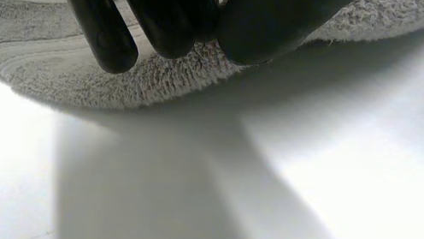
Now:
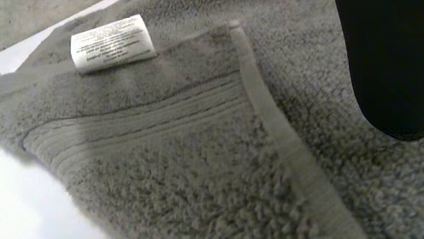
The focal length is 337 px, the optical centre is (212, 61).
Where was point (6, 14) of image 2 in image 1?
out of view
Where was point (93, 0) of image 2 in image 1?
out of view
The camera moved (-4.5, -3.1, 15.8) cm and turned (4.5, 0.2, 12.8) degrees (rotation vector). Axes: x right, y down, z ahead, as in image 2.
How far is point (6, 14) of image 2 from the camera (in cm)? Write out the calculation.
Match in image 1: out of view, so can't triangulate
Depth ≈ 49.6 cm
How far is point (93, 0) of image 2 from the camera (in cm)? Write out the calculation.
Match in image 1: out of view, so can't triangulate
Depth ≈ 54.9 cm
